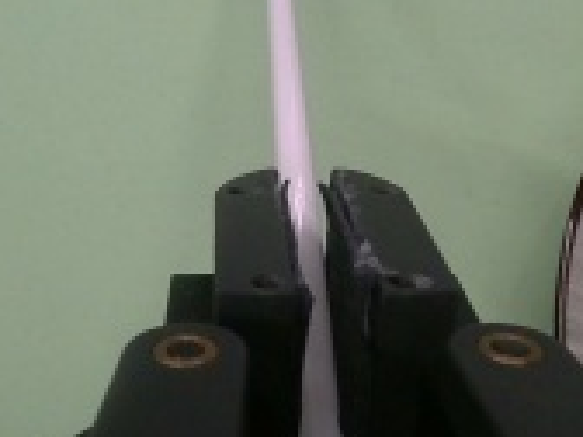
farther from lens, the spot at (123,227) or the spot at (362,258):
the spot at (123,227)
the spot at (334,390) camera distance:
0.094 meters
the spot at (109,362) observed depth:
0.181 meters
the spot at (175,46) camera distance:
0.210 meters
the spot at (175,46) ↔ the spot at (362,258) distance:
0.139 meters
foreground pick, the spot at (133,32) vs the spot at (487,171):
the spot at (487,171)
